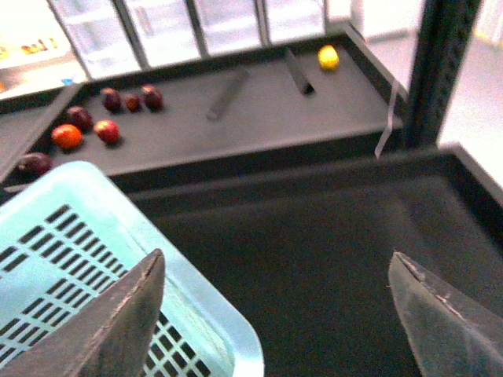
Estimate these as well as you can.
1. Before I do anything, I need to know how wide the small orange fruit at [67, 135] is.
9 cm
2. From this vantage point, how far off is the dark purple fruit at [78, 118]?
114 cm
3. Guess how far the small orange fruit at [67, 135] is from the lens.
106 cm
